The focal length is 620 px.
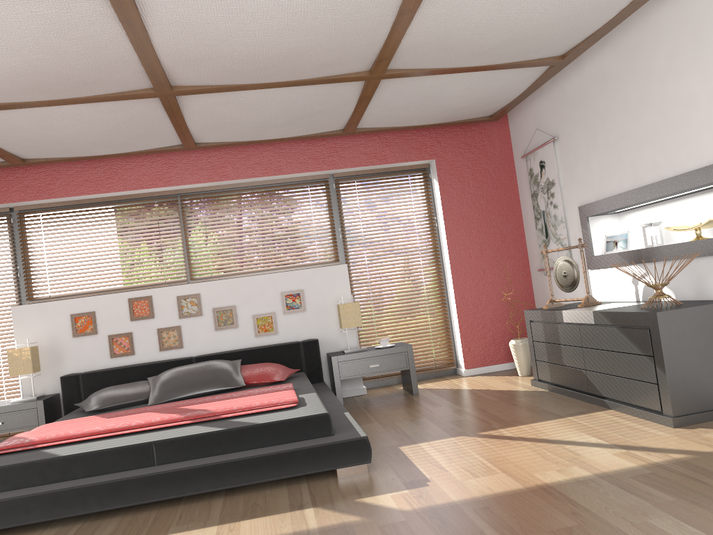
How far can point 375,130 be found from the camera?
5.61m

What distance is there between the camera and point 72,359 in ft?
17.3

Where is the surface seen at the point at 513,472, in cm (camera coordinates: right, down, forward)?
(73, 95, 286)

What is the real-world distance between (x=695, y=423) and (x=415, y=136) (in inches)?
143

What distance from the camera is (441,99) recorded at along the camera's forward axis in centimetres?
480

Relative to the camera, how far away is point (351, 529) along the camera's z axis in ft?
7.97

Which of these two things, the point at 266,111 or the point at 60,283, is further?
the point at 60,283

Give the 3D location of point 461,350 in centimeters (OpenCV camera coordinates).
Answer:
(100, 80, 591)

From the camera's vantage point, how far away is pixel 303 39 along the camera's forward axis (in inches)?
132

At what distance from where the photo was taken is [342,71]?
406cm

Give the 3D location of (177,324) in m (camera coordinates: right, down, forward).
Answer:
(-1.57, 0.50, 5.42)

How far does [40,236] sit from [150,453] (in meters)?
3.32

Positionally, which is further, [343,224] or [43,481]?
[343,224]

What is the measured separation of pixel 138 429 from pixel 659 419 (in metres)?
2.85

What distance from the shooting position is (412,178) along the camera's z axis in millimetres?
6119

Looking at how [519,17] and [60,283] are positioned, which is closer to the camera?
[519,17]

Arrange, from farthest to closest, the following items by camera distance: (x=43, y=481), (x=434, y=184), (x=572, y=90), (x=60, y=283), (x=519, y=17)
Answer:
(x=434, y=184) > (x=60, y=283) > (x=572, y=90) > (x=519, y=17) > (x=43, y=481)

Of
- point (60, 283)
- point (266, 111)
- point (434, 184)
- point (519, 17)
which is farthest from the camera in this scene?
point (434, 184)

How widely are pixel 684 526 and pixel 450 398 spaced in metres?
2.86

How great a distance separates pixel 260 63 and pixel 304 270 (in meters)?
2.35

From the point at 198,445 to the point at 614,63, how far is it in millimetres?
3668

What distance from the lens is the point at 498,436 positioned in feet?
11.6

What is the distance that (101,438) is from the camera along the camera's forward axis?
3436 millimetres
